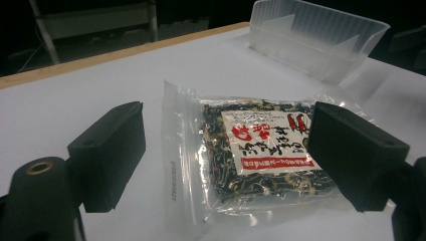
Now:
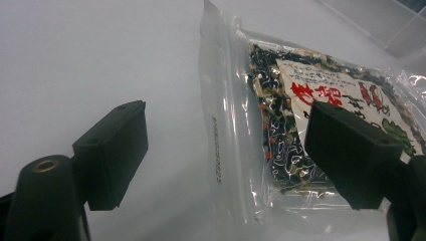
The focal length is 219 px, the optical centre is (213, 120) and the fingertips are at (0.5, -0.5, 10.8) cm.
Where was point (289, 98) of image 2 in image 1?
[228, 138]
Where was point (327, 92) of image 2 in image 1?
[258, 128]
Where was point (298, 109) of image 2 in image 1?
[235, 145]
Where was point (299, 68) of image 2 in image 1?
[239, 114]
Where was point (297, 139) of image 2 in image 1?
[233, 165]
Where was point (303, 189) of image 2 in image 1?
[238, 197]
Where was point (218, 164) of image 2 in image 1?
[174, 189]
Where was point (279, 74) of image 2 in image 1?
[222, 122]
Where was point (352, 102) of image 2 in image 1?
[278, 131]
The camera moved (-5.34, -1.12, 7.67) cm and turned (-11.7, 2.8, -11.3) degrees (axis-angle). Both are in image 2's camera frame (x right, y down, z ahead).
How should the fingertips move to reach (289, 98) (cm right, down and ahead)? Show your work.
Match in image 1: (228, 138)
Lens distortion: small
Without the rotation = (228, 138) rotated by (11.7, -2.8, 11.3) degrees = (218, 95)
Parallax in x = 218 − 289 = -71 px
Pixels from centre = 218 − 213 = 5 px
Depth = (focal length × move right − pixels from centre × move ahead) ÷ parallax = (219 × (-5.34) − 5 × 7.67) ÷ (-71) = (-1169.46 − 38.35) ÷ (-71) = -1207.81 ÷ (-71) = 17.0 cm
Right of the camera = (x − centre x) × depth ÷ focal length = (289 − 213) × 17.0 ÷ 219 = 5.9 cm
Down from the camera = (y − centre y) × depth ÷ focal length = (98 − 120) × 17.0 ÷ 219 = -1.7 cm
From the fingertips = (right, down, depth) − fingertips = (5.9, -1.7, 17.0) − (0.5, -0.5, 10.8) = (5.4, -1.2, 6.2) cm
Between the fingers? no
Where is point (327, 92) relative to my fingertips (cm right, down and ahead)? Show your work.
Match in image 1: (258, 128)
Lens distortion: small
Without the rotation = (258, 128) rotated by (11.7, -2.8, 11.3) degrees = (249, 91)
Parallax in x = 249 − 327 = -78 px
Pixels from centre = 249 − 213 = 36 px
Depth = (focal length × move right − pixels from centre × move ahead) ÷ parallax = (219 × (-5.34) − 36 × 7.67) ÷ (-78) = (-1169.46 − 276.12) ÷ (-78) = -1445.58 ÷ (-78) = 18.5 cm
Right of the camera = (x − centre x) × depth ÷ focal length = (327 − 213) × 18.5 ÷ 219 = 9.6 cm
Down from the camera = (y − centre y) × depth ÷ focal length = (92 − 120) × 18.5 ÷ 219 = -2.4 cm
From the fingertips = (right, down, depth) − fingertips = (9.6, -2.4, 18.5) − (0.5, -0.5, 10.8) = (9.1, -1.9, 7.7) cm
Between the fingers? no
